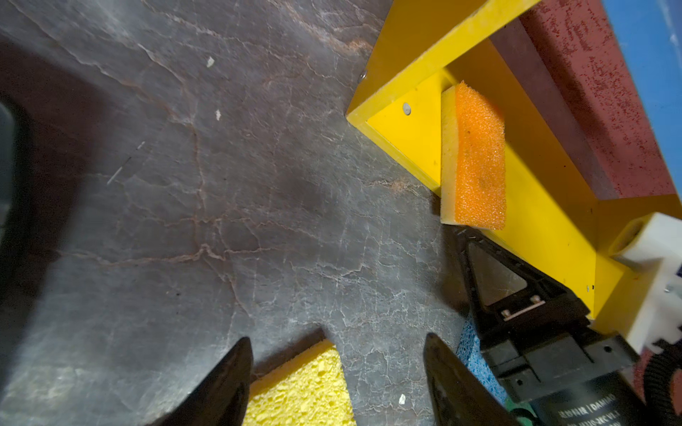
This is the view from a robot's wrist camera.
The direct distance between the yellow sponge at (306, 387) and the orange sponge at (478, 162) works out to 21.2 cm.
The direct distance between point (130, 63) and point (428, 401) works out to 30.0 cm.
The direct distance between point (275, 96) and point (389, 102) works out to 7.5 cm.
The direct distance between point (170, 305) and point (81, 17) works out to 13.6 cm.
